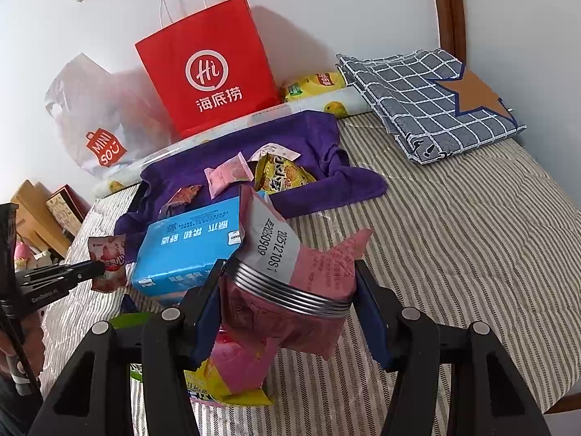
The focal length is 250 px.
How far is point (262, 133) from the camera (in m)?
0.439
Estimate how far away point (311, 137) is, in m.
0.391
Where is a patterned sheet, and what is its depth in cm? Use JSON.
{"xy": [478, 234], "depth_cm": 21.4}
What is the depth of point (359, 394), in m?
0.147
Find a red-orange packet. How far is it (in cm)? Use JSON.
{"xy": [108, 249], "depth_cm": 24.5}
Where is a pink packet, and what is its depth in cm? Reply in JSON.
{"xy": [231, 171], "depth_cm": 36.9}
